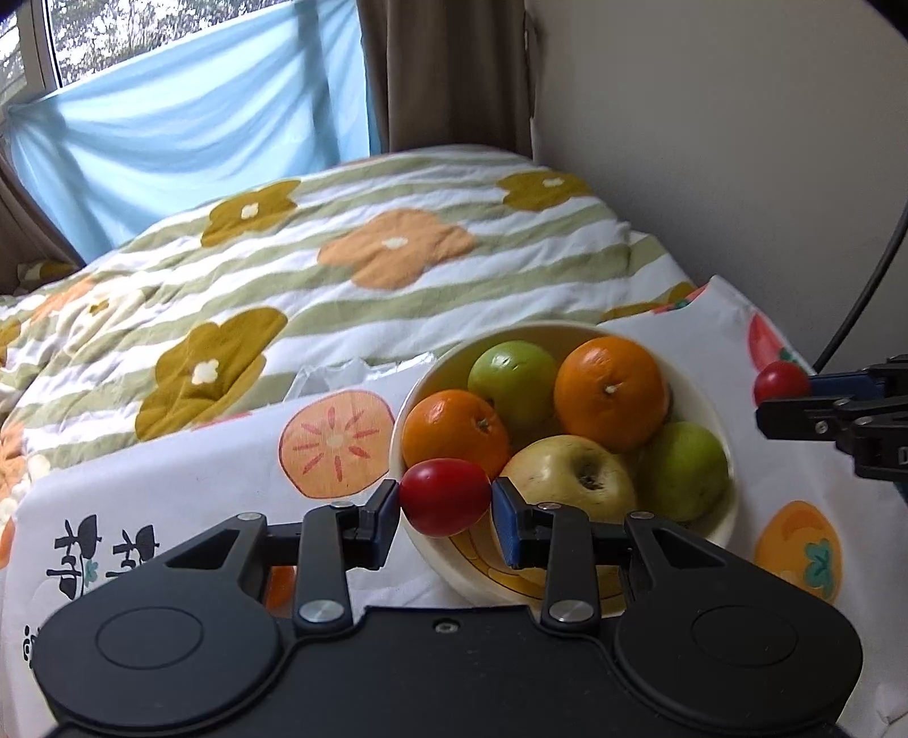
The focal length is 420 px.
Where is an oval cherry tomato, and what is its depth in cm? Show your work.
Pixel: (442, 495)
Edges: (444, 458), (444, 536)
Size in the image = 536 − 458 = 78 px
True size ≈ 2.8 cm
Depth = focal length × true size / size in the image = 420 × 2.8 / 78 = 15.1 cm
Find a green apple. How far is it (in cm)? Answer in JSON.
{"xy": [682, 467], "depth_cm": 18.9}
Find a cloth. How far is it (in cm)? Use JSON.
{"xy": [250, 101], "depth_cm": 103.3}
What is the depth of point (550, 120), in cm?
110.2
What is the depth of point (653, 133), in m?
0.768
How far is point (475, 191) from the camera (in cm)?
90.9
